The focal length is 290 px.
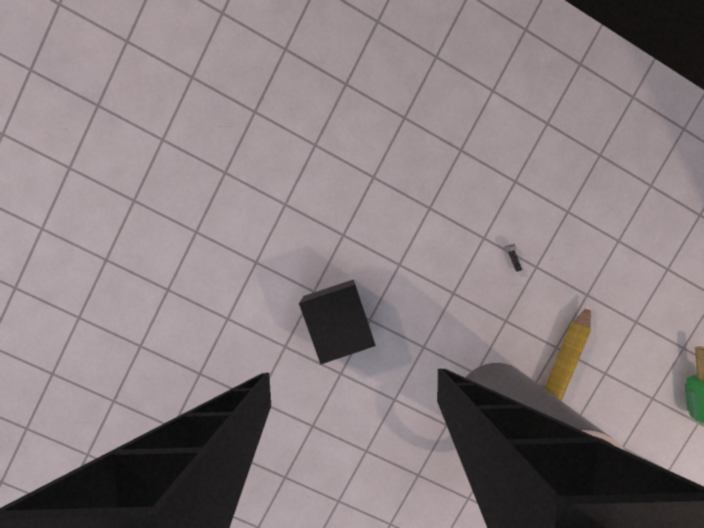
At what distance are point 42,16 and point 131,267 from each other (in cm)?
20.9

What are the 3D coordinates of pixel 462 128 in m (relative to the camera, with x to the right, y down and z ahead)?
(0.096, -0.118, 0.251)

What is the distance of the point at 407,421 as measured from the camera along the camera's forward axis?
27.3 centimetres

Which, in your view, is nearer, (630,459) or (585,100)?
(630,459)

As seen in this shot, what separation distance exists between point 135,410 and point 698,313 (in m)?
0.535

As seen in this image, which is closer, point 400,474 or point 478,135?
point 478,135

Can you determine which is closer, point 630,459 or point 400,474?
point 630,459

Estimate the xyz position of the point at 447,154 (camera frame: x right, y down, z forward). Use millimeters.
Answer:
(84, -96, 253)

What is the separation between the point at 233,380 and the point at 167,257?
0.406 ft

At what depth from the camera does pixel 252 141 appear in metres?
0.245

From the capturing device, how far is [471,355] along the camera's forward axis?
270mm

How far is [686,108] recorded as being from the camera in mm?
259

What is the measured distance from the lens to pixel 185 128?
0.242 m

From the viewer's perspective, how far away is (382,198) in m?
0.254

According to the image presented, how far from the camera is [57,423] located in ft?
0.848

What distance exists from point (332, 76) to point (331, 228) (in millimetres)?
127

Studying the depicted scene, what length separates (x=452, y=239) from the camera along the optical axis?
0.260 metres
